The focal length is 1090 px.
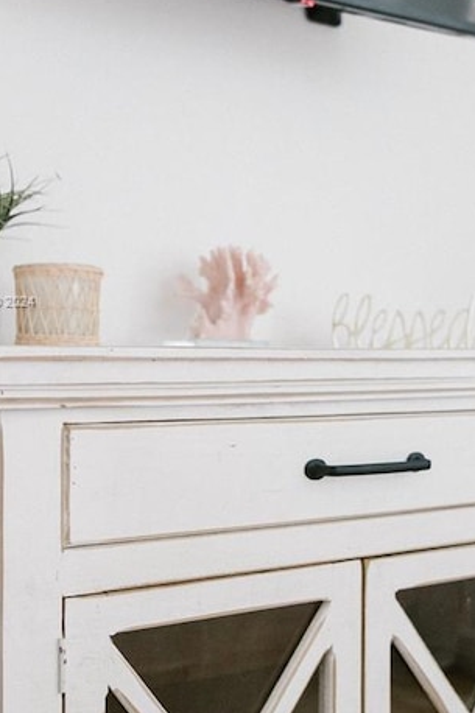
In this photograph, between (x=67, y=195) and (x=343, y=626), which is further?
(x=67, y=195)

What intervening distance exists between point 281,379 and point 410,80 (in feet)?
3.18

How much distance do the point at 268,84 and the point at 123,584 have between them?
969mm

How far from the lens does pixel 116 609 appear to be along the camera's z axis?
1157mm

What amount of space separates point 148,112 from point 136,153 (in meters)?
0.07

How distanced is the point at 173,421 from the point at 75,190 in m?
0.56

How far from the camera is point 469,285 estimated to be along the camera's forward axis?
81.2 inches

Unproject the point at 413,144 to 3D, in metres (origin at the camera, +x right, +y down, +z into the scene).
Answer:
(0.33, -0.40, 1.99)

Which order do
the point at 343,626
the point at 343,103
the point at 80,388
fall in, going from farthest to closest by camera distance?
the point at 343,103 > the point at 343,626 > the point at 80,388

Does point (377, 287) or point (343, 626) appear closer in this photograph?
point (343, 626)

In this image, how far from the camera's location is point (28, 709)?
1.12 meters

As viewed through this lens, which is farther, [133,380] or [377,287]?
[377,287]

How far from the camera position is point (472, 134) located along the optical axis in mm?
2068

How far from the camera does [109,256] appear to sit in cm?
166

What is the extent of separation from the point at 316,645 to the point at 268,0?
1.07 meters

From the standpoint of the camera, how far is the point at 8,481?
3.61 ft

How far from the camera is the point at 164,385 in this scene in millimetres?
1158

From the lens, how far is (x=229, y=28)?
5.80 feet

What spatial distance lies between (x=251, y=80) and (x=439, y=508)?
802 mm

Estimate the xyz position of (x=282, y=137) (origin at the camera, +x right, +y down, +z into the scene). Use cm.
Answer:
(8, -37, 183)

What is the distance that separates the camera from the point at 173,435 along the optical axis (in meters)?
1.19

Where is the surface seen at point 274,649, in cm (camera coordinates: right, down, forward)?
(4, 34, 128)

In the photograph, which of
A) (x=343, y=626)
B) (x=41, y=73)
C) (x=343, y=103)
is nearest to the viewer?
(x=343, y=626)
